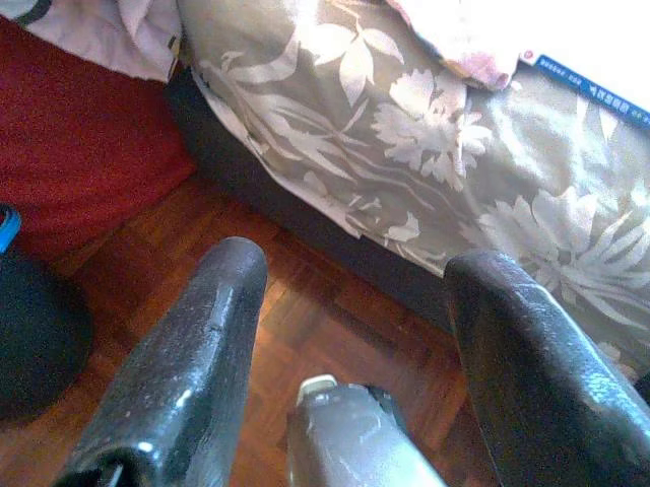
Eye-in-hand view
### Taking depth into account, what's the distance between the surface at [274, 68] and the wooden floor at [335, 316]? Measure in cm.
about 40.8 centimetres

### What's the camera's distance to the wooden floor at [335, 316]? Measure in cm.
about 66.9 centimetres

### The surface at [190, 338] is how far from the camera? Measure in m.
about 0.061 metres

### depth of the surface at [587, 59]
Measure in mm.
about 302 millimetres

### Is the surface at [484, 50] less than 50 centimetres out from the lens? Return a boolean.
true

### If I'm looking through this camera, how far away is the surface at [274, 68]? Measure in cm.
about 37.6 centimetres

